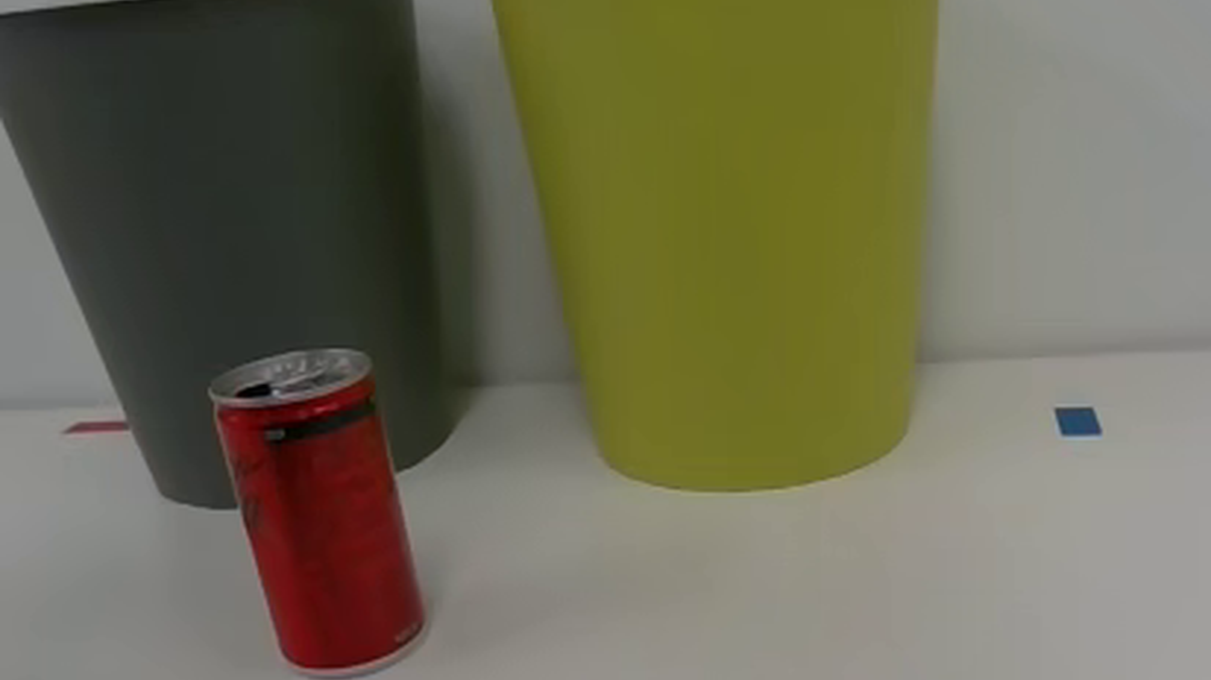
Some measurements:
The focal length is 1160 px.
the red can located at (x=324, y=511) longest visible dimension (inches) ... 4.3
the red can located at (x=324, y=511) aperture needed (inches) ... 2.0
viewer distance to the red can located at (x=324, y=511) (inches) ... 14.7
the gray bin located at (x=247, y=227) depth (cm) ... 49.5
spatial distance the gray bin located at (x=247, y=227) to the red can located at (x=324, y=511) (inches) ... 7.4
